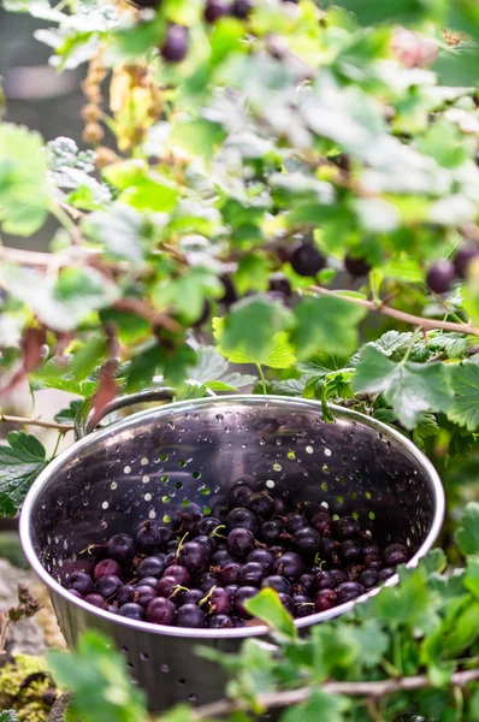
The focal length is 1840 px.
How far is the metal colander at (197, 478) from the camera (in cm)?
121.9
